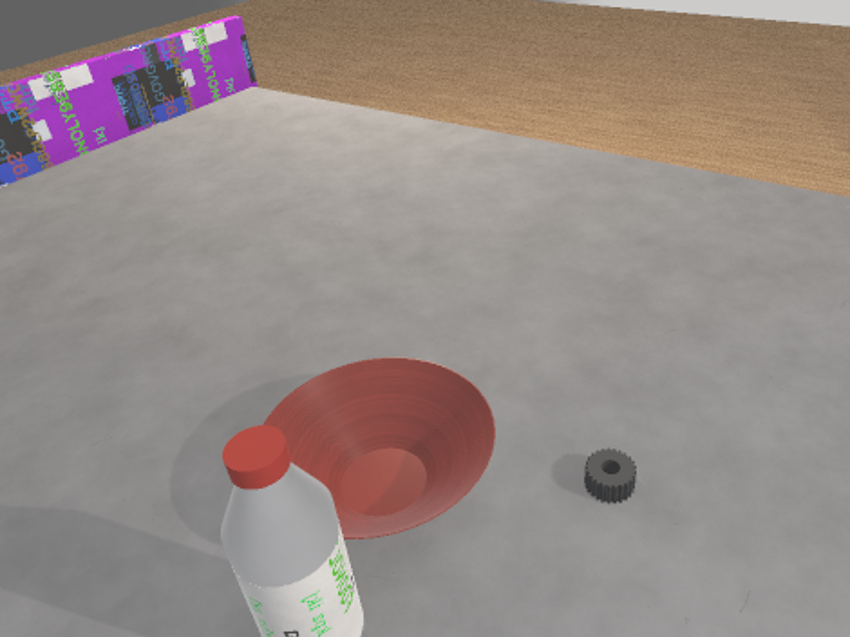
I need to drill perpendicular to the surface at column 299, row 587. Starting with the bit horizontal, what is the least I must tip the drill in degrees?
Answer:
Around 0 deg
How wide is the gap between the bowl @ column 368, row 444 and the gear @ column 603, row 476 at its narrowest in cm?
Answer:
Around 7.4cm
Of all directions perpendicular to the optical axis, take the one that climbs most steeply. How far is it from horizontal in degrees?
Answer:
Around 54 deg
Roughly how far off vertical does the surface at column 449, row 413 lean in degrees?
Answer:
Around 48 deg
